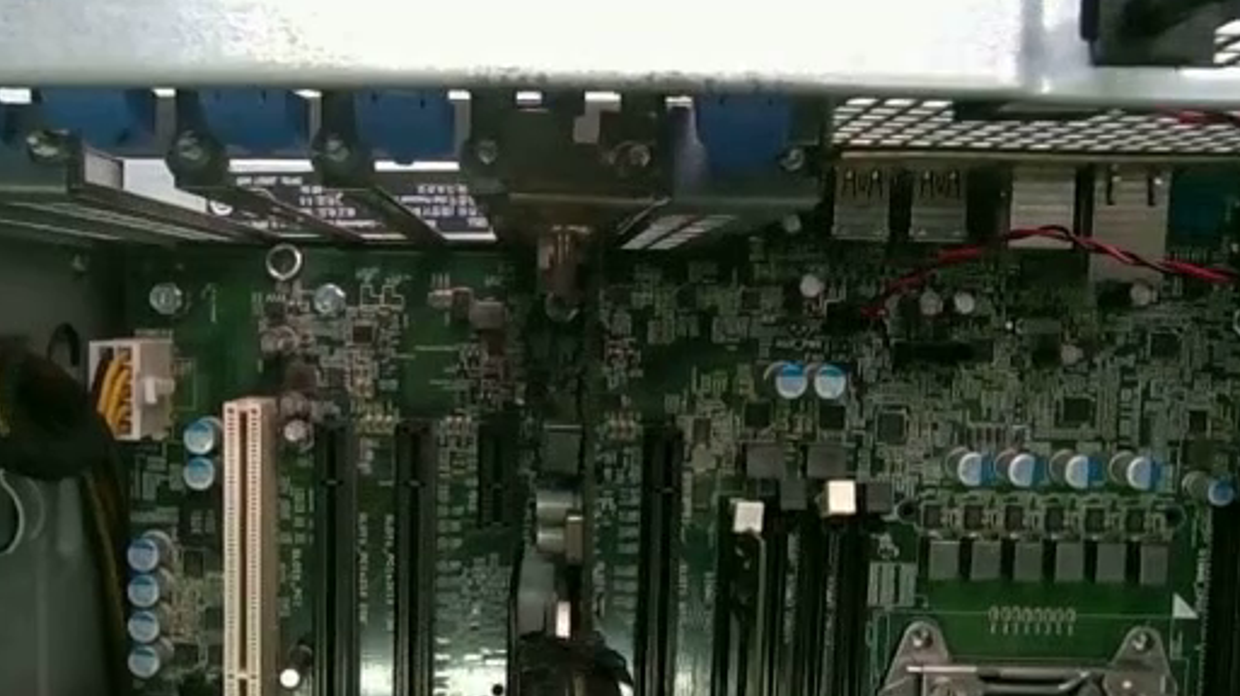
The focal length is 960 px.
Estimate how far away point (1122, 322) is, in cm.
23.5
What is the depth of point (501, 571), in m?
0.24
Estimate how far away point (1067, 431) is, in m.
0.24
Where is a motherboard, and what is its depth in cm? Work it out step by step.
Location: (873, 499)
Edge pixels: (130, 486), (1210, 566)
Size in pixels = √((1210 − 130)² + (566 − 486)²) = 1083 px
Real size ≈ 27.4 cm
Depth = focal length × real size / size in pixels = 960 × 27.4 / 1083 = 24.3 cm
